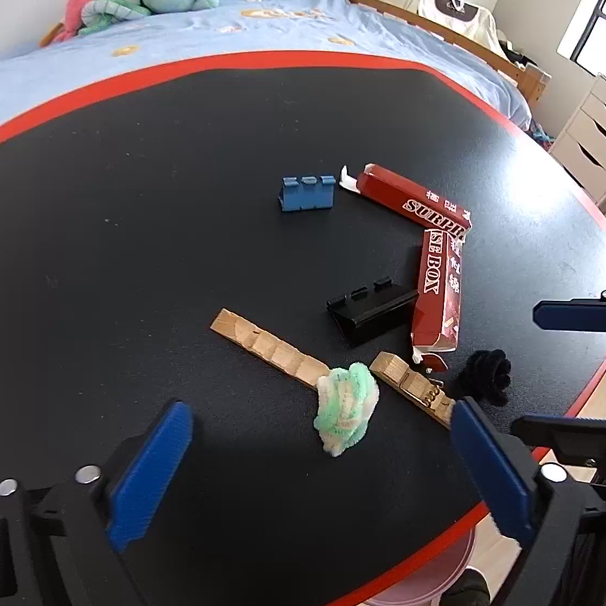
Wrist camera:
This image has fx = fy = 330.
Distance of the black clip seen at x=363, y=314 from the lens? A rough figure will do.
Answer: Around 0.15 m.
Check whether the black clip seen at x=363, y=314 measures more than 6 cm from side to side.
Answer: No.
